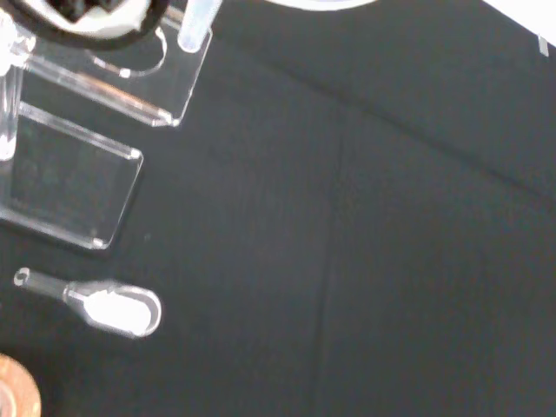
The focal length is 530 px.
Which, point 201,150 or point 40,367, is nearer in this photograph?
point 40,367

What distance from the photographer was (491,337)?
59.2cm

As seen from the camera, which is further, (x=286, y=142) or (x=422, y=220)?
(x=422, y=220)

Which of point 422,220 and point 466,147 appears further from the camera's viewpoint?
point 466,147

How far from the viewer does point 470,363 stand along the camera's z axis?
563 mm

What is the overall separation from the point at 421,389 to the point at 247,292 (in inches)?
7.95

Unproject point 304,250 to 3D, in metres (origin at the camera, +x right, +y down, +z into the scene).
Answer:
(0.023, 0.040, 0.518)

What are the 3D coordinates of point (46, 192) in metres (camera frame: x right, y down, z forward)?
(-0.184, -0.013, 0.421)

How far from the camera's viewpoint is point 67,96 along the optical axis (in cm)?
46.2

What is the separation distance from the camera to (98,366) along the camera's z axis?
1.285 ft

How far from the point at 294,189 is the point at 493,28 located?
20.77 inches

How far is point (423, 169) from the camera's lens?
2.115ft

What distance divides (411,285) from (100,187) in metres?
0.33

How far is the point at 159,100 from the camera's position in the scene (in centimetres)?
28.5

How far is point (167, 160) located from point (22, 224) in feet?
0.44

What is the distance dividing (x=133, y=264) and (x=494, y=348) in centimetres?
40.2

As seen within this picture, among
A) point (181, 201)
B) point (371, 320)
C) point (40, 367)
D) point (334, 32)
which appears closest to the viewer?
point (40, 367)

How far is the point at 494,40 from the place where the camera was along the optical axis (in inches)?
33.09

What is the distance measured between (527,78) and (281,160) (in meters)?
0.51

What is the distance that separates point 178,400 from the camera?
0.41 metres

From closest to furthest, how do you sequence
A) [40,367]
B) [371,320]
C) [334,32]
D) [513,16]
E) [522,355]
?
[40,367]
[371,320]
[522,355]
[334,32]
[513,16]

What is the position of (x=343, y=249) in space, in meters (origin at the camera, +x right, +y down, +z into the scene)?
(0.064, 0.041, 0.541)

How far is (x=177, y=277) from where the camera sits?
0.45 m
